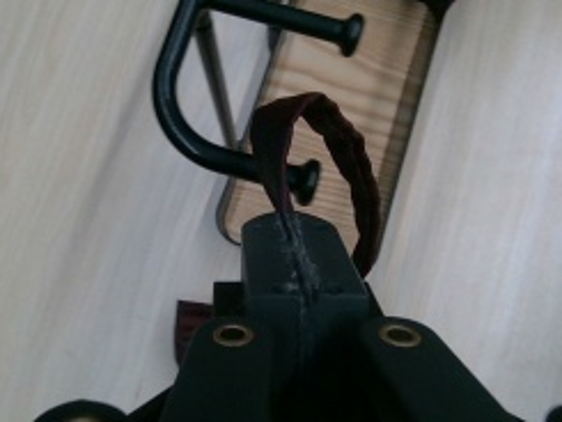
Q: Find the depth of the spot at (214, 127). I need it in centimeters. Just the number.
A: 34.2
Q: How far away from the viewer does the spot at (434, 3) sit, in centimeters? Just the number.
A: 34.2
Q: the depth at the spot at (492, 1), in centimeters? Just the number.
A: 35.4
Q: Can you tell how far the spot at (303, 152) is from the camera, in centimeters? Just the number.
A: 32.6
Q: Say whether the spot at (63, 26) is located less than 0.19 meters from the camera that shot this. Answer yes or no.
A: no
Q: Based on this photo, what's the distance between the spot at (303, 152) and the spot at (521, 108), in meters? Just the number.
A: 0.145
